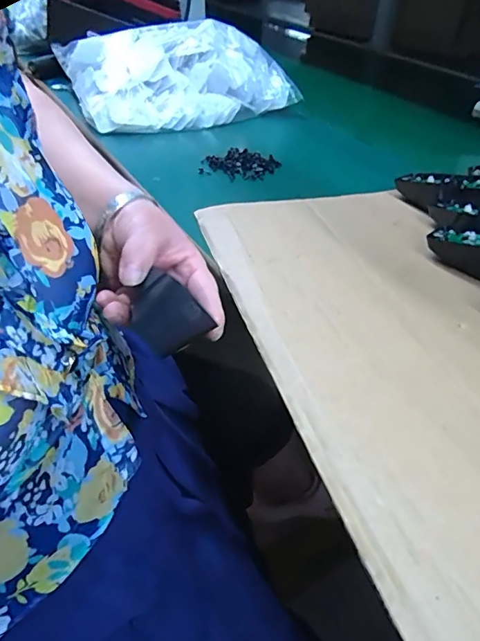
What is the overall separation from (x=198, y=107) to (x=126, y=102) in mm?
104

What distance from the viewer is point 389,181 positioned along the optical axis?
57.4cm

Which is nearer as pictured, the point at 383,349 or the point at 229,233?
the point at 383,349

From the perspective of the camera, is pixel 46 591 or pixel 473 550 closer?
pixel 473 550

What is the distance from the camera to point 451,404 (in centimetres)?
32.0

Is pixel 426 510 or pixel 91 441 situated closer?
pixel 426 510

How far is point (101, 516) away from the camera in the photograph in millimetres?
345

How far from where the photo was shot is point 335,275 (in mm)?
432

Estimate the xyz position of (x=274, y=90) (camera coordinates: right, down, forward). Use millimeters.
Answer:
(55, -372, 761)

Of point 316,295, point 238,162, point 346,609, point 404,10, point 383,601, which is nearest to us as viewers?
point 383,601

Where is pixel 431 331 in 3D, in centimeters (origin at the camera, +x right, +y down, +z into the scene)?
(15.3, 0.9, 37.7)

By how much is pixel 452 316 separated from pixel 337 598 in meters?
0.781

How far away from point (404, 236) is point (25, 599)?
45.1 cm

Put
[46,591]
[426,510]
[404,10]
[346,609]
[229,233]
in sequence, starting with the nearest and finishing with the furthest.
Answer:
[426,510] < [46,591] < [229,233] < [346,609] < [404,10]

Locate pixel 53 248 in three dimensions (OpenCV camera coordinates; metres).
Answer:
(-0.108, -0.041, 0.272)

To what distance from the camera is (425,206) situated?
1.716 feet

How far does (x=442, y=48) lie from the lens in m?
1.106

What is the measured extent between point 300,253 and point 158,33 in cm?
54.0

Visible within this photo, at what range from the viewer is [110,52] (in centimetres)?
74.4

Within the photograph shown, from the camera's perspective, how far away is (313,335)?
369 millimetres

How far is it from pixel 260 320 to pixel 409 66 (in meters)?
1.085

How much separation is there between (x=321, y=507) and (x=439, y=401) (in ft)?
2.393

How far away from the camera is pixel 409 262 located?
0.450 m
